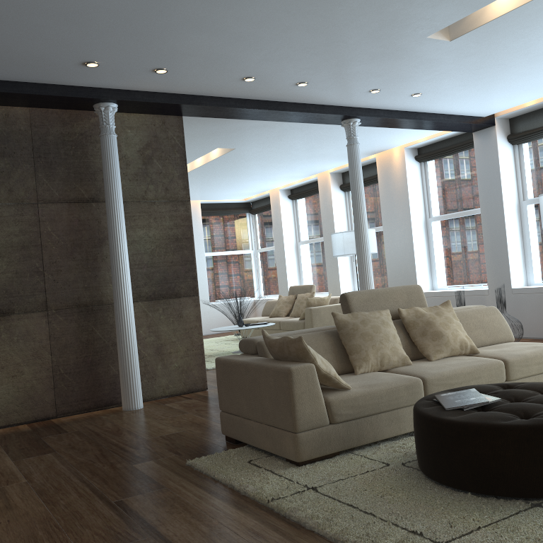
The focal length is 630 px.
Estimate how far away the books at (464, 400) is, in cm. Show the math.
Edge pixels: (434, 399), (493, 399)
Physical size ≈ 30.4 cm
Size in the image = 493 − 434 = 59 px
Distance = focal length × physical size ÷ size in the image = 630 × 30.4 ÷ 59 = 324.6 cm
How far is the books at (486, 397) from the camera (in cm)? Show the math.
Edge pixels: (433, 399), (502, 400)
Physical size ≈ 36.0 cm
Size in the image = √((502 − 433)² + (400 − 399)²) = 69 px
Distance = focal length × physical size ÷ size in the image = 630 × 36.0 ÷ 69 = 328.7 cm
